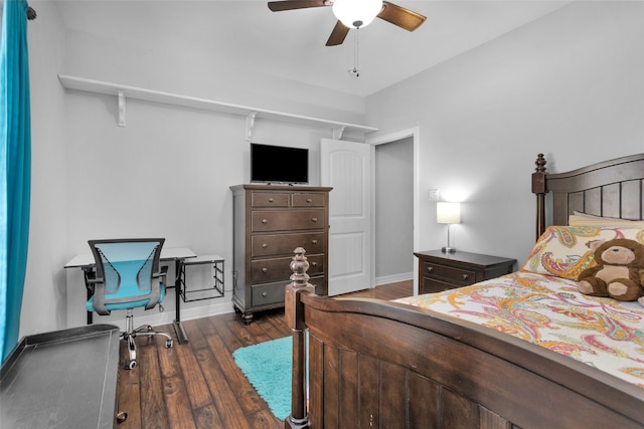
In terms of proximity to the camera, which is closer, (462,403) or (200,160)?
(462,403)

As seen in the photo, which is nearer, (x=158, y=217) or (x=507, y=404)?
(x=507, y=404)

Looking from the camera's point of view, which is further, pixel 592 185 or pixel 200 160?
pixel 200 160

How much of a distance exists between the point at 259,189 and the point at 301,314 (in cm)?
208

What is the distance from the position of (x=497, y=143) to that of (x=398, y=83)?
1.60m

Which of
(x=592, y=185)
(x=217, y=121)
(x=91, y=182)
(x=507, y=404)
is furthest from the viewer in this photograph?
(x=217, y=121)

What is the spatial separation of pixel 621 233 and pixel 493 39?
212 cm

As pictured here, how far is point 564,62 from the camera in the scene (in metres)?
2.43

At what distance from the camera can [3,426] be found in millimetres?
913

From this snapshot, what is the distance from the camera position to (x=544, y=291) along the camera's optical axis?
5.36 ft

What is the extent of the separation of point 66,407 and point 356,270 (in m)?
3.51

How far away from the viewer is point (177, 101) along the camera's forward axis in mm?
3146

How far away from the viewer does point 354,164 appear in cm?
421

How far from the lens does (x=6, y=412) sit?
976 mm

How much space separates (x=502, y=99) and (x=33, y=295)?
3945 millimetres

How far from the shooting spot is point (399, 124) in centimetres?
395

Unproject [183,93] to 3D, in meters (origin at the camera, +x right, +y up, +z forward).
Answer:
(-1.48, 1.29, 3.27)

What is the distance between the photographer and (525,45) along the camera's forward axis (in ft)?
8.77

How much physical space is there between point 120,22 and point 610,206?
13.7 ft

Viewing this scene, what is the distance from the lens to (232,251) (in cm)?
353

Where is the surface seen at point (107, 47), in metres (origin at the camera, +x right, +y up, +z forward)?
(-2.06, 1.60, 2.92)

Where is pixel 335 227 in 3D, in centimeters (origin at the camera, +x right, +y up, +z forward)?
(18, -17, 405)

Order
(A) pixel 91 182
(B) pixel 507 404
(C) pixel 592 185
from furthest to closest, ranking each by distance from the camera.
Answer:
(A) pixel 91 182 > (C) pixel 592 185 > (B) pixel 507 404
